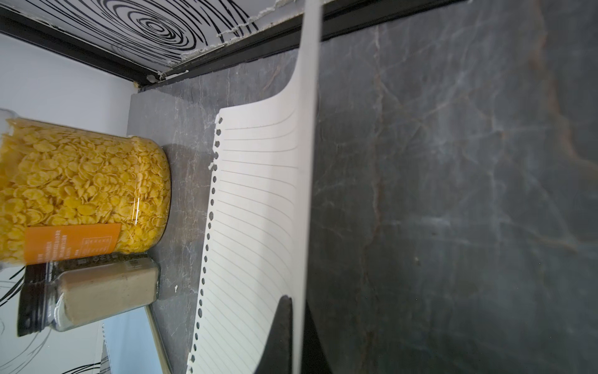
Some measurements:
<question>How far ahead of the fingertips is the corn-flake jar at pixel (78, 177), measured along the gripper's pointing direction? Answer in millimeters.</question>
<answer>106 mm</answer>
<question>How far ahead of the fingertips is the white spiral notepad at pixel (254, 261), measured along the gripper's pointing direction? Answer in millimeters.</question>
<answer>42 mm</answer>
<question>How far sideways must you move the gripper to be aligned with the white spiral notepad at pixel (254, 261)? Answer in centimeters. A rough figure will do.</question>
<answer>Left 3 cm</answer>
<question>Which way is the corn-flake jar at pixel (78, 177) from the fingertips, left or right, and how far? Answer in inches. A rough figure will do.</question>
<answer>Left 8 in</answer>
